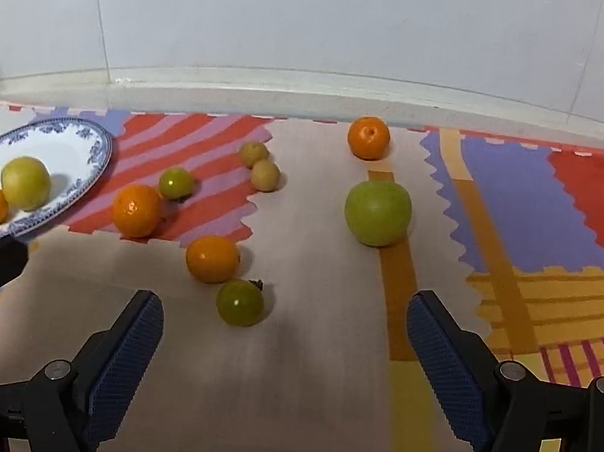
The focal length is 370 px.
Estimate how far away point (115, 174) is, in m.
0.33
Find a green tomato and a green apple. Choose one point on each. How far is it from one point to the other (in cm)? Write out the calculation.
Green tomato: at (241, 302), depth ≈ 20.7 cm
Green apple: at (377, 210), depth ≈ 25.1 cm
Difference across the image ≈ 10.3 cm
Depth difference = 25.1 - 20.7 = 4.4 cm
Straight-line distance = sqrt(difference across the image^2 + depth difference^2) = sqrt(10.3^2 + 4.4^2) = 11.2 cm
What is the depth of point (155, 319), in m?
0.10
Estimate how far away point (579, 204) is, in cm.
31.5
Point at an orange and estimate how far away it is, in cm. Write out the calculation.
Pixel: (211, 256)
Edges: (186, 259), (239, 259)
Span in the image = 239 - 186 = 53 px
Physical span ≈ 3.5 cm
Depth = focal length * physical span / span in the image = 370 * 3.5 / 53 = 24.4 cm
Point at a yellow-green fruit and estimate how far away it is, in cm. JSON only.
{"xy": [27, 186], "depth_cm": 26.6}
